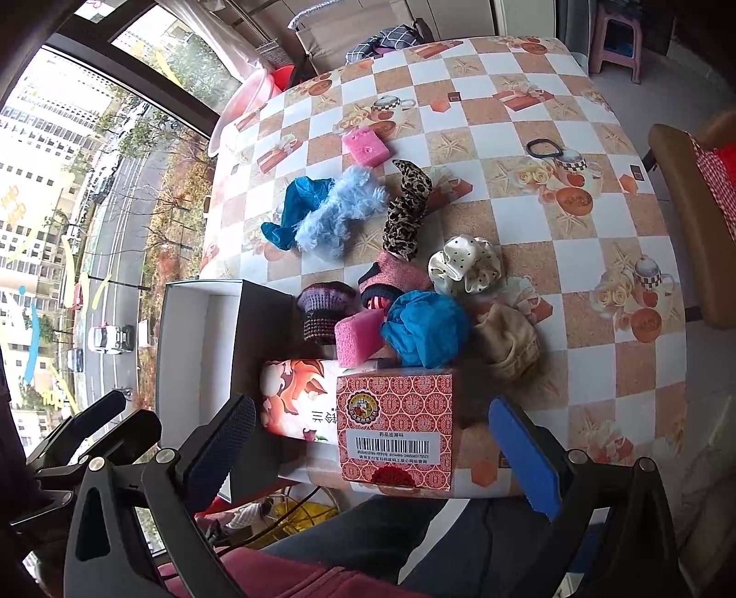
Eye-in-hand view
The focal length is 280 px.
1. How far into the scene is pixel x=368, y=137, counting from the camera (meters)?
roughly 0.354 m
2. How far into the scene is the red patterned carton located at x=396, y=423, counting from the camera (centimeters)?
roughly 16.8 cm
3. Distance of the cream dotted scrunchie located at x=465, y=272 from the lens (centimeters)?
roughly 25.8 cm
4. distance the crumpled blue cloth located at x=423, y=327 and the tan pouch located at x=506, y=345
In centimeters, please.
roughly 8.9 cm
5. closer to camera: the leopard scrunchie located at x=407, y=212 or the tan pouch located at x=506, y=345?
the tan pouch
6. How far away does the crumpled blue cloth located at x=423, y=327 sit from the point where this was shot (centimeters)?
roughly 22.8 cm
